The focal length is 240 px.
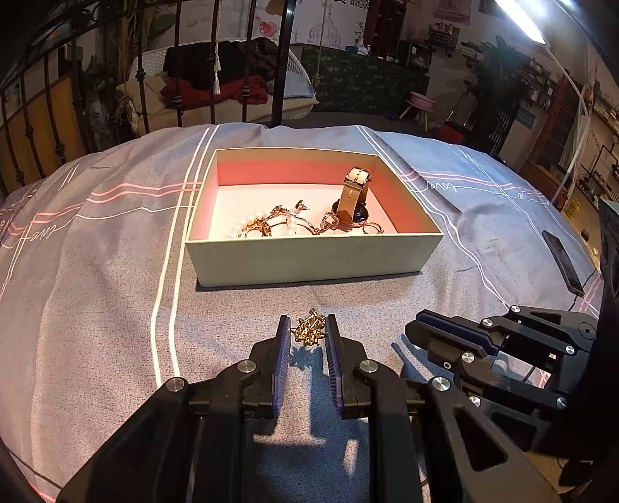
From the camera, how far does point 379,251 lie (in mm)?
173

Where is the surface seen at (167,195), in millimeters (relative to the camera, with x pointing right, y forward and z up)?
(-163, 232, 75)

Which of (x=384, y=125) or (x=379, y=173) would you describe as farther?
(x=384, y=125)

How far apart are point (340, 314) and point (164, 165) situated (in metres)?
0.288

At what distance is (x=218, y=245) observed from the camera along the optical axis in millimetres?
140

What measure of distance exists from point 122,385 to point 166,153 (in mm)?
293

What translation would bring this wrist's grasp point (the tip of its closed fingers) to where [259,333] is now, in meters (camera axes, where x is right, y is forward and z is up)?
(-0.032, 0.020, -0.013)

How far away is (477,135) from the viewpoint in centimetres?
151.7

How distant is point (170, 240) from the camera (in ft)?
0.628

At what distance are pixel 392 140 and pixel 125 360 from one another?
0.530 metres

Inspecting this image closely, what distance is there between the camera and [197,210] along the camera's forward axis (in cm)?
16.0

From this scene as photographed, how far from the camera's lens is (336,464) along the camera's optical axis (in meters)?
0.096

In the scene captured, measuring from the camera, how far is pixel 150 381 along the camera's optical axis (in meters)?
0.109

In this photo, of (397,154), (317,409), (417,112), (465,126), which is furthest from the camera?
(417,112)

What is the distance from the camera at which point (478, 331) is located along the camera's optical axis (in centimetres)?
10.6

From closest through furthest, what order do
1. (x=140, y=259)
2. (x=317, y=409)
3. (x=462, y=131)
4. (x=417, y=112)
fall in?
(x=317, y=409) → (x=140, y=259) → (x=462, y=131) → (x=417, y=112)

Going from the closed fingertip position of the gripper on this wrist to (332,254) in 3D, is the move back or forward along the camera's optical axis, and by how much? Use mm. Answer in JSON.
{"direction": "forward", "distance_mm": 35}

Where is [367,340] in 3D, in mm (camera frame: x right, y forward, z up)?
(41, 156, -56)

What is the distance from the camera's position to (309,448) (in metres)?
0.103

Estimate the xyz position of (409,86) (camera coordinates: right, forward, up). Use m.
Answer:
(1.237, 2.156, 2.161)

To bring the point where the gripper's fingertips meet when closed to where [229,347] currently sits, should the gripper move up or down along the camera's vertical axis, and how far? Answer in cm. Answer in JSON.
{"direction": "down", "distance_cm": 2.1}

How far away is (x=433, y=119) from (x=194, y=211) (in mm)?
3314

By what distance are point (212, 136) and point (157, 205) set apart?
0.174 meters

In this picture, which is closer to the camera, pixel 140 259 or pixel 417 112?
pixel 140 259

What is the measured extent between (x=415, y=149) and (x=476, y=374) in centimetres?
45.9

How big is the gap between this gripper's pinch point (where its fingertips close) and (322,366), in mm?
34

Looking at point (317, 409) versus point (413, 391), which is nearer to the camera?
point (413, 391)
